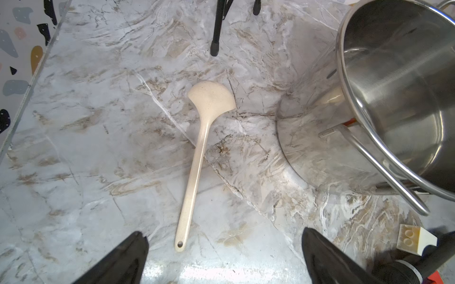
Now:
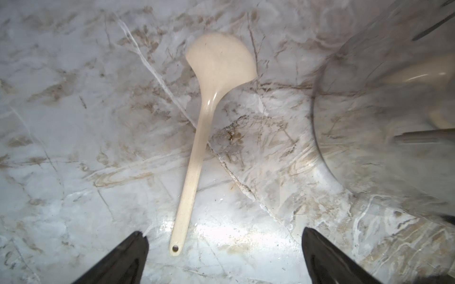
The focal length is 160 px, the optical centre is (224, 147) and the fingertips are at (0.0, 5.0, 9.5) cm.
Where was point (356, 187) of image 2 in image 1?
[316, 181]
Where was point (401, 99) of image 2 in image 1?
[328, 112]
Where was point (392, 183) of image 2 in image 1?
[339, 170]
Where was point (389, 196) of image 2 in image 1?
[340, 182]
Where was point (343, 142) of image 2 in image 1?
[301, 148]
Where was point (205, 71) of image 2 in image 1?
[202, 104]
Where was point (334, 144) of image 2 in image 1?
[295, 151]
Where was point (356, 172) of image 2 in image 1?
[314, 169]
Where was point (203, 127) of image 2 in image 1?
[201, 143]
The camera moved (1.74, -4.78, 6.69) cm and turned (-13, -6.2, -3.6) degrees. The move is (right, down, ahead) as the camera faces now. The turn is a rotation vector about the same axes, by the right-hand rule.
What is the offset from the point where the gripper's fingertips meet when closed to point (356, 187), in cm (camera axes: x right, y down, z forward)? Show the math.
Same point in image 1: (316, 181)
Lens distortion: small
Corrected for the turn = (316, 181) rotated by (13, 6.2, 3.6) degrees = (336, 152)
Parallax in y = 152 - 187 = -35 px
Pixels from centre = 152 - 147 = 5 px
Depth = (focal length * move down - pixels from centre * move ahead) / parallax = (160 * (-4.78) - 5 * 6.69) / (-35) = (-764.8 - 33.45) / (-35) = -798.25 / (-35) = 22.8 cm
Right of the camera: about 18.8 cm
Down from the camera: about 5.3 cm
From the fingertips = (right, down, depth) - fingertips = (18.8, 5.3, 22.8) - (0.0, 5.0, 9.5) = (18.8, 0.3, 13.3) cm
If I closed now, would that point be between the fingertips? no
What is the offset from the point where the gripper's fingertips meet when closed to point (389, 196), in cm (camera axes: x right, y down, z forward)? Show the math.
Same point in image 1: (340, 182)
Lens distortion: small
Corrected for the turn = (340, 182) rotated by (13, 6.2, 3.6) degrees = (363, 155)
Parallax in y = 155 - 196 = -41 px
Pixels from centre = 155 - 147 = 8 px
Depth = (focal length * move down - pixels from centre * move ahead) / parallax = (160 * (-4.78) - 8 * 6.69) / (-41) = (-764.8 - 53.52) / (-41) = -818.32 / (-41) = 20.0 cm
Right of the camera: about 20.7 cm
Down from the camera: about 5.7 cm
From the fingertips = (right, down, depth) - fingertips = (20.7, 5.7, 20.0) - (0.0, 5.0, 9.5) = (20.7, 0.7, 10.5) cm
If I closed now, would that point be between the fingertips? no
